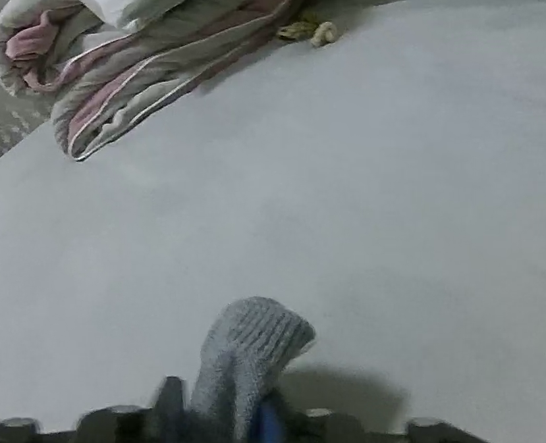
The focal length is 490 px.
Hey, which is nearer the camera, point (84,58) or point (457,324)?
point (457,324)

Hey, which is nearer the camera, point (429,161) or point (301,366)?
point (301,366)

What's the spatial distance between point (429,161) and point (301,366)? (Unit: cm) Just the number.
14.2

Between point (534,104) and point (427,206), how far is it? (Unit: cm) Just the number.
10.4

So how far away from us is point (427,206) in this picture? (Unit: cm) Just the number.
24.2

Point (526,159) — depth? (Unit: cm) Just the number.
23.2

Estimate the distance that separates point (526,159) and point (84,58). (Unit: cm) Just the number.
58.9

